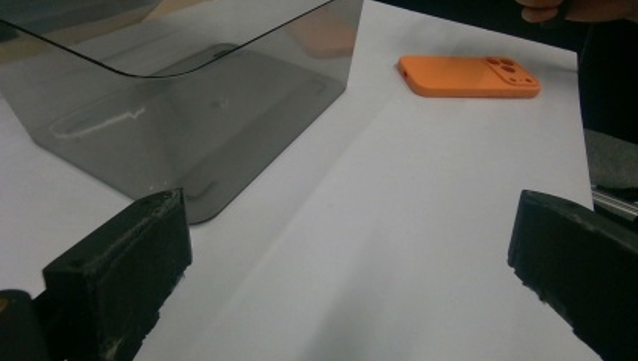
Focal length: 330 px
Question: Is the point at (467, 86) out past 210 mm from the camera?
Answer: yes

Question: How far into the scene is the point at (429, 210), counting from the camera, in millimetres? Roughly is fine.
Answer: 236 mm

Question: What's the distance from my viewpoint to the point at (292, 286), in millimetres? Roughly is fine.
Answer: 184 mm

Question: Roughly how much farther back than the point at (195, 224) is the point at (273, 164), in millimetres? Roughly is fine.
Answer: 47 mm

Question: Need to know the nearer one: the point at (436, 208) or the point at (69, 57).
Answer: the point at (69, 57)

